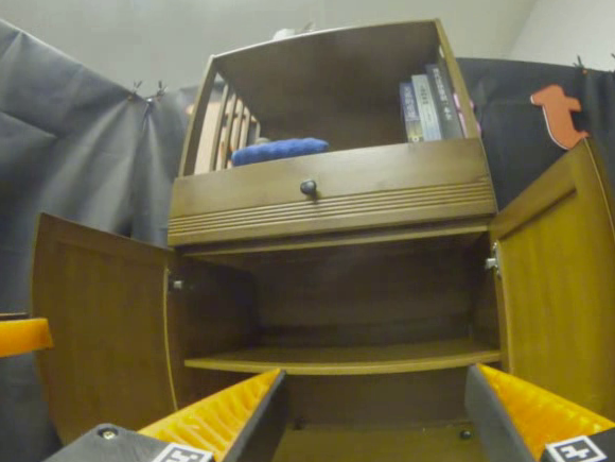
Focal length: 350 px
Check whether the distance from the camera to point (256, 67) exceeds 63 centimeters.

yes

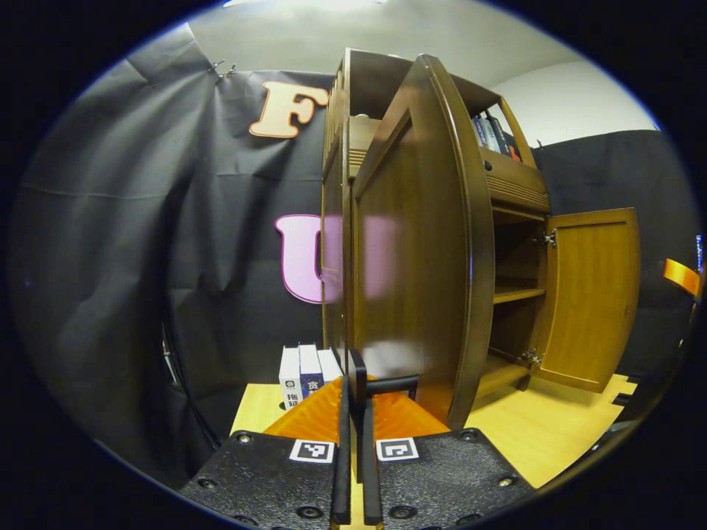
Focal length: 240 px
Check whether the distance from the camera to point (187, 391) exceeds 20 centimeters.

yes

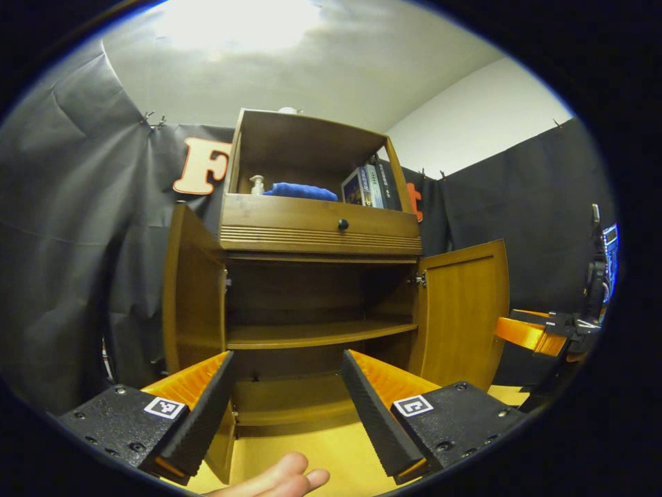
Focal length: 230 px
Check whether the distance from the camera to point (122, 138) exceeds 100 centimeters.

no

